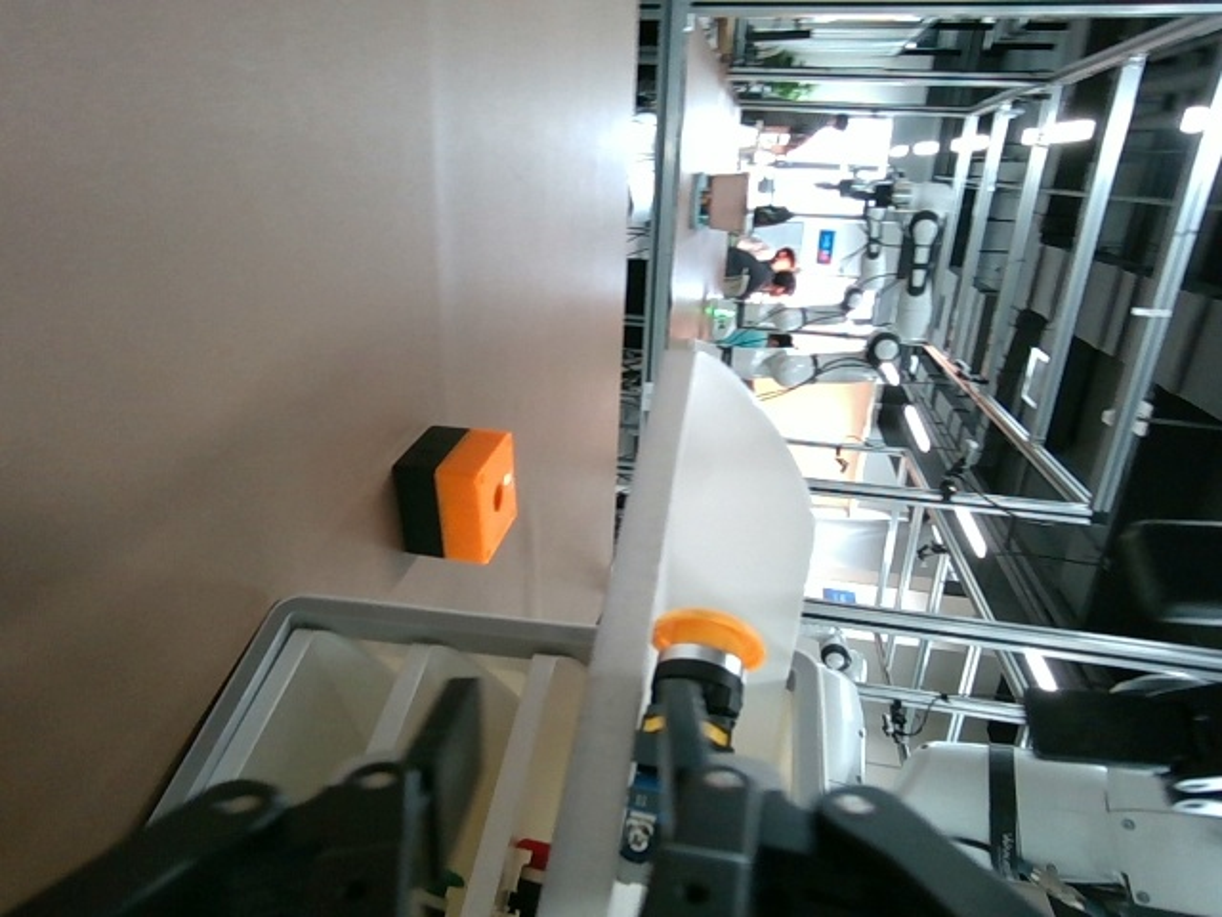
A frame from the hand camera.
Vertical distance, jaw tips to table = 20.9 cm
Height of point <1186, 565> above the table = 40.6 cm
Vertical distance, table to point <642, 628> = 22.0 cm
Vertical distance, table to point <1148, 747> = 41.7 cm
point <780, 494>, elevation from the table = 25.5 cm
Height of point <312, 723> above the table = 2.9 cm
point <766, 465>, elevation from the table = 24.9 cm
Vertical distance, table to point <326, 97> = 0.0 cm
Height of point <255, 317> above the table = 0.0 cm
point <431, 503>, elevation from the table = 2.6 cm
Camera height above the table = 24.0 cm
